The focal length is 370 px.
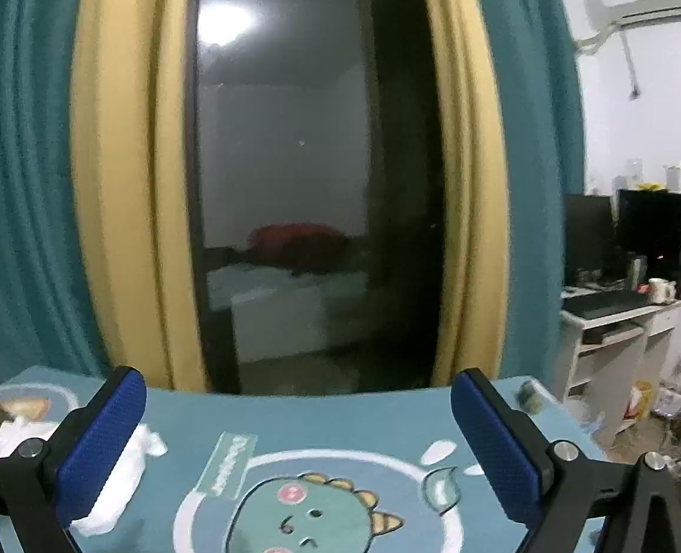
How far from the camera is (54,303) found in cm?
59.8

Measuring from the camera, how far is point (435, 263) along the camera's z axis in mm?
1108

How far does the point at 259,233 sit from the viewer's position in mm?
998

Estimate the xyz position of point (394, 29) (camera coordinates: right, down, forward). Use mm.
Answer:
(208, -823, 1024)

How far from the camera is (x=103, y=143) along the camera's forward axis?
55.9 cm

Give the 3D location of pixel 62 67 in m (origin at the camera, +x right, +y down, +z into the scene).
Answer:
(-0.599, -0.467, 0.532)

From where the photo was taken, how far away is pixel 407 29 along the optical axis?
100.3cm

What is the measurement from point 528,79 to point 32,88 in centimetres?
125.7

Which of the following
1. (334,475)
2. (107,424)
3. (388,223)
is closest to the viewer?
(107,424)

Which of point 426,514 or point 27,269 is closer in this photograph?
point 426,514

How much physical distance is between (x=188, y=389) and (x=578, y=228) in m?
1.43

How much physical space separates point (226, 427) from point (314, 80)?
944mm

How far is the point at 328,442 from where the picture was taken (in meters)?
0.48

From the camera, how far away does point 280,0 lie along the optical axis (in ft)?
2.77

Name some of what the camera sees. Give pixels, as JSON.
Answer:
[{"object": "cluttered desk", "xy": [616, 312]}, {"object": "garment", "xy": [116, 474]}]

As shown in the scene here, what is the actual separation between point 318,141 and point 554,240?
0.77 m

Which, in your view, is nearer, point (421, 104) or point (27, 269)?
point (27, 269)

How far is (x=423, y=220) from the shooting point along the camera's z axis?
114.7 cm
